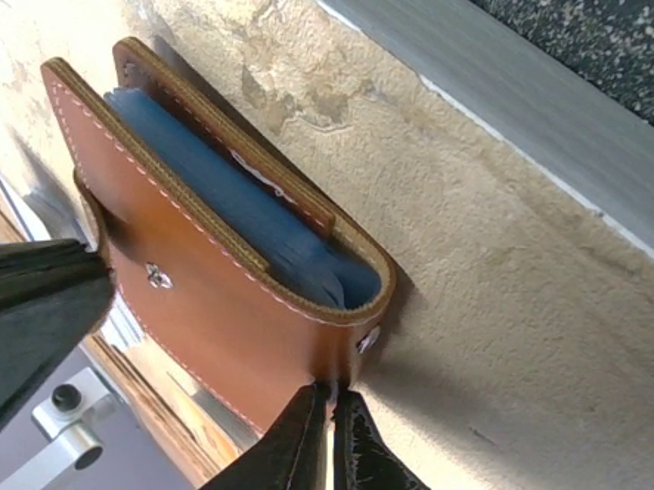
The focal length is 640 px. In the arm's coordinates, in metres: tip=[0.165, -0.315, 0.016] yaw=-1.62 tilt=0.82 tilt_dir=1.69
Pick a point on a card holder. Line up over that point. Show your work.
Card holder: at (259, 341)
Going straight down, the gripper lands at: (359, 376)
Error right in the image ~ -0.015 m
Error up in the image ~ 0.017 m
Image right, in the arm's axes = (cos(yaw), sin(yaw)) = (cos(-1.62), sin(-1.62)) = (-0.049, -0.999)
Image up, in the arm's axes = (-sin(yaw), cos(yaw)) = (0.999, -0.049)
Move = error right * image right + error up * image up = -0.015 * (-0.049, -0.999) + 0.017 * (0.999, -0.049) = (0.018, 0.014) m
New position = tip + move = (0.165, -0.315) + (0.018, 0.014) = (0.183, -0.301) m
Distance to move = sqrt(0.018**2 + 0.014**2) = 0.023 m
Lined up before moving (within 0.02 m)? 0.023 >= 0.02, so no
